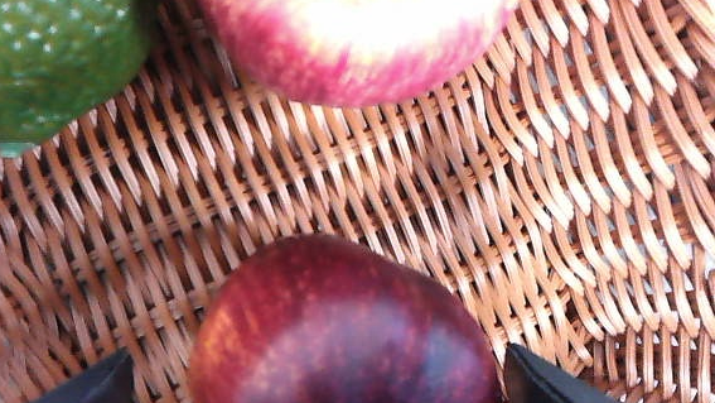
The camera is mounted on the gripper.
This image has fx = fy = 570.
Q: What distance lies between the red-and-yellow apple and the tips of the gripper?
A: 7 centimetres
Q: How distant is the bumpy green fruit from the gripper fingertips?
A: 9 centimetres
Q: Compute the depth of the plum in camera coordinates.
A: 10 centimetres
